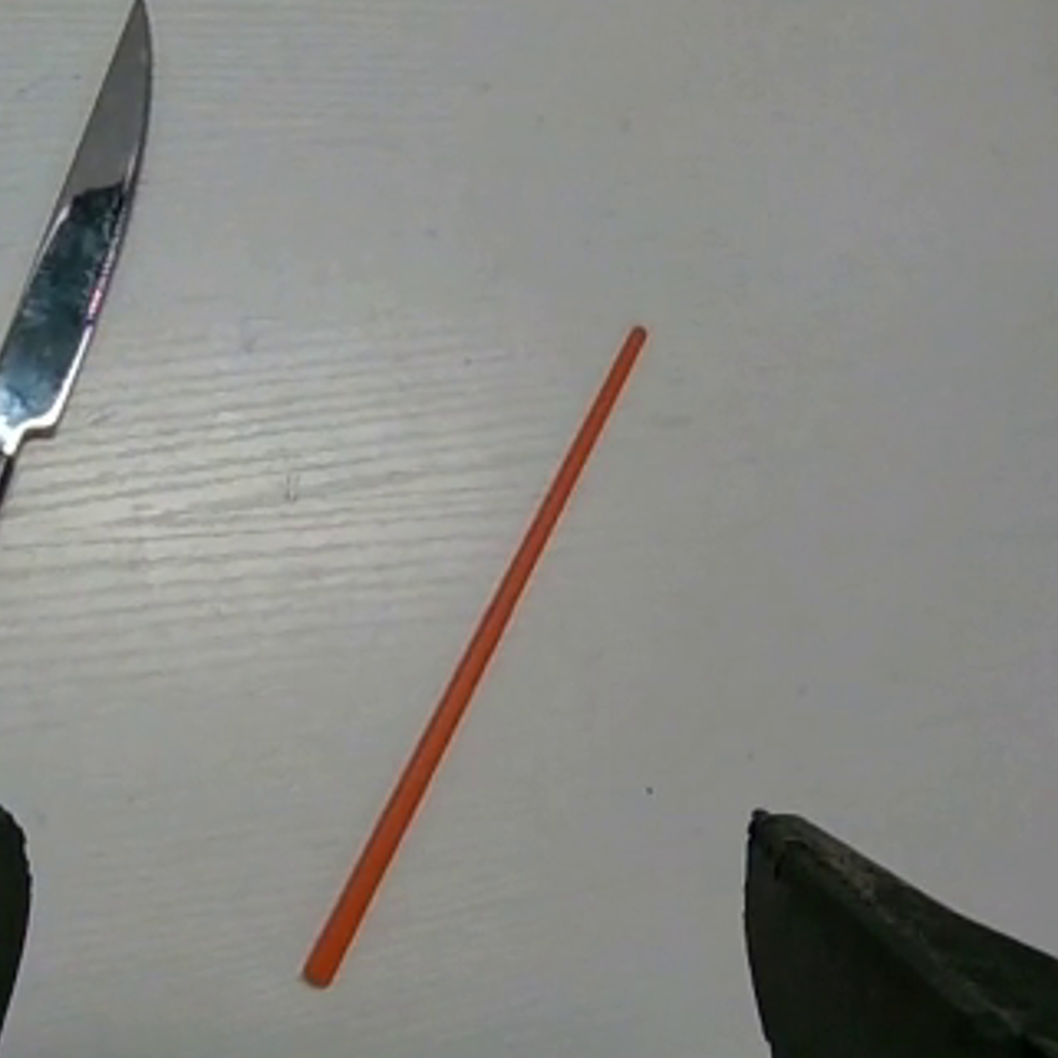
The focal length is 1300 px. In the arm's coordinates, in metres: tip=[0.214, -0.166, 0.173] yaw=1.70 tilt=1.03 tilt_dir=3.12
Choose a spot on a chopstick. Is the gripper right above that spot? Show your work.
Chopstick: at (397, 815)
Where the gripper would land: (231, 851)
Offset right in the picture ≈ 0.039 m
Offset up in the picture ≈ 0.009 m
Picture right, in the arm's axes = (cos(yaw), sin(yaw)) = (cos(1.70), sin(1.70)) = (-0.129, 0.992)
Picture up, in the arm's axes = (-sin(yaw), cos(yaw)) = (-0.992, -0.129)
Move = offset right · picture right + offset up · picture up = 0.039 · (-0.129, 0.992) + 0.009 · (-0.992, -0.129) = (-0.014, 0.038) m
Target = tip + move = (0.214, -0.166) + (-0.014, 0.038) = (0.200, -0.128) m
Distance to move = √((-0.014)² + 0.038²) = 0.040 m
Lined up (within 0.02 m)? 0.040 ≥ 0.02, so no
